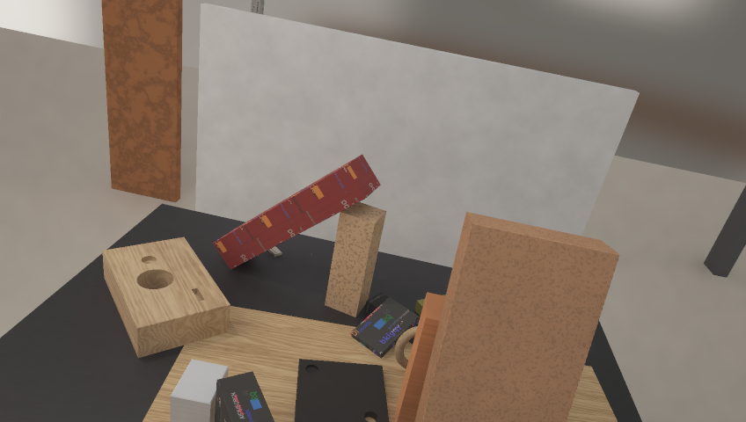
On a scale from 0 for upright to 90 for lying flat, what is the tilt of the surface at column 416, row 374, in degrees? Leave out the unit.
0

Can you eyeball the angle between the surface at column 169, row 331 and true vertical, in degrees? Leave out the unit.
0

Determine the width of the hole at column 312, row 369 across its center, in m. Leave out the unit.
0.014

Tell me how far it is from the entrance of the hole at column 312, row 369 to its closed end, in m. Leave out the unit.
0.003

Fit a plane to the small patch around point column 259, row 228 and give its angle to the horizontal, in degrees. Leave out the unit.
90

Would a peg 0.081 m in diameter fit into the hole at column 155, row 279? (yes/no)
no

